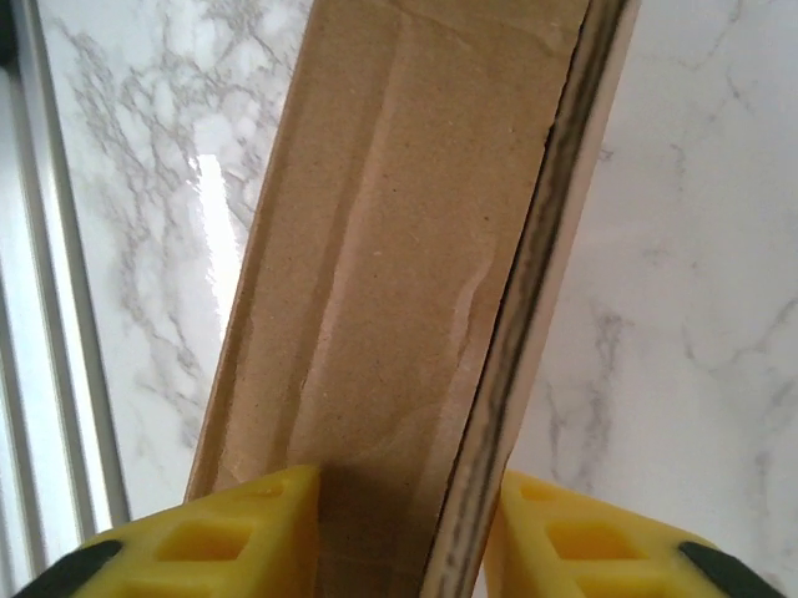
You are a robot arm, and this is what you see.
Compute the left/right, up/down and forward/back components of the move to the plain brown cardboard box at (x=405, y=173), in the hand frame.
Right 0 mm, up 55 mm, forward 24 mm
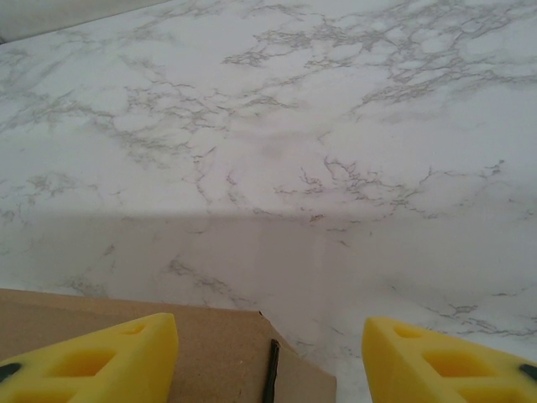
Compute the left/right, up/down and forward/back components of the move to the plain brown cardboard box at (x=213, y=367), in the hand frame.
Left 16 mm, down 11 mm, back 3 mm
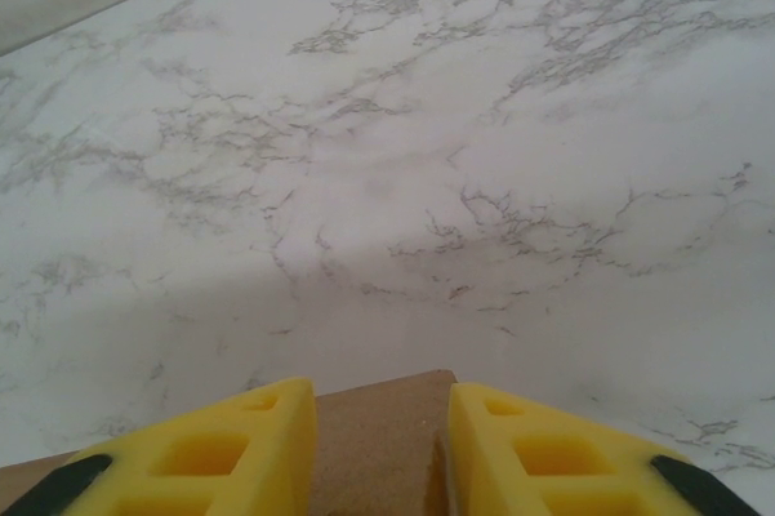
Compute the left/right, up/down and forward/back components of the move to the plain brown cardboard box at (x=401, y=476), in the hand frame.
Right 3 mm, down 7 mm, back 9 mm
